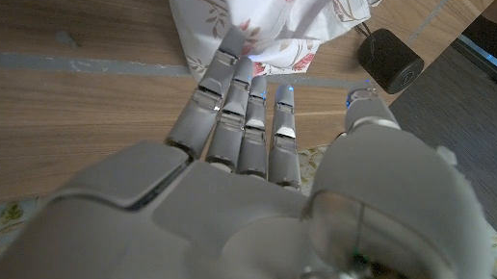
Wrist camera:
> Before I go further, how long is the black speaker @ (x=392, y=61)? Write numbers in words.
one hundred twenty millimetres
